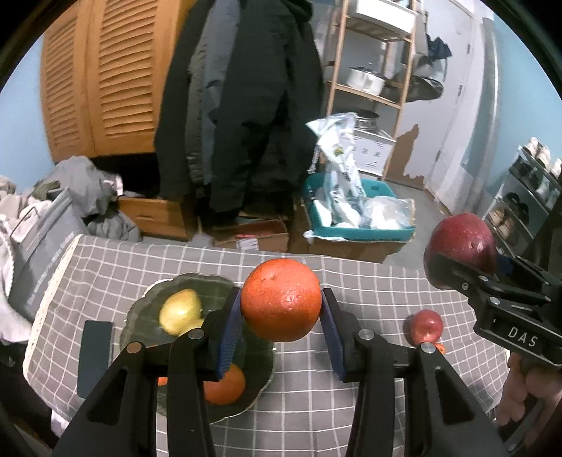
distance camera the green plate at (252, 353)
Answer: about 11.6 inches
the big orange at (281, 294), width
Answer: about 1.6 inches
